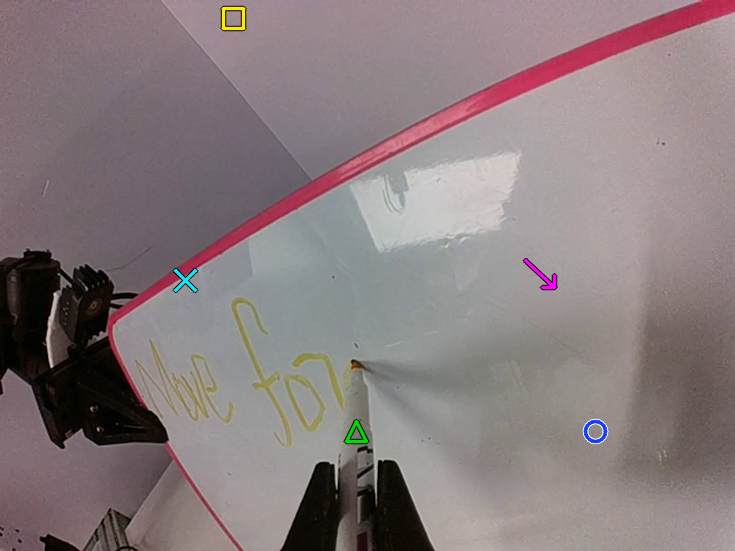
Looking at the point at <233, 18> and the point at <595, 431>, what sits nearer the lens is the point at <595, 431>.
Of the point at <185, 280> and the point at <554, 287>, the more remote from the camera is the point at <185, 280>.
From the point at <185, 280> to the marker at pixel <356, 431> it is 0.119 m.
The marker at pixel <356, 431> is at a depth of 0.108 m.
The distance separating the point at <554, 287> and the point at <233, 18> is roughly 0.669 m.
